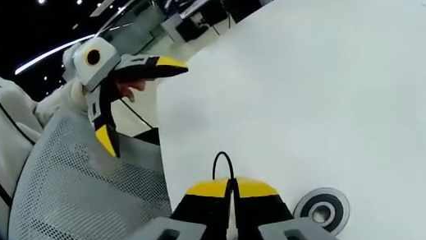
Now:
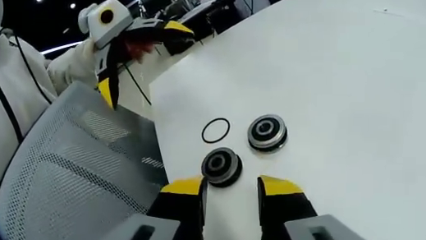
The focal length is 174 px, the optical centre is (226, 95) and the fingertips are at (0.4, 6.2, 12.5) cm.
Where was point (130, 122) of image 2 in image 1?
[129, 153]
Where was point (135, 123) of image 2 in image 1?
[133, 154]
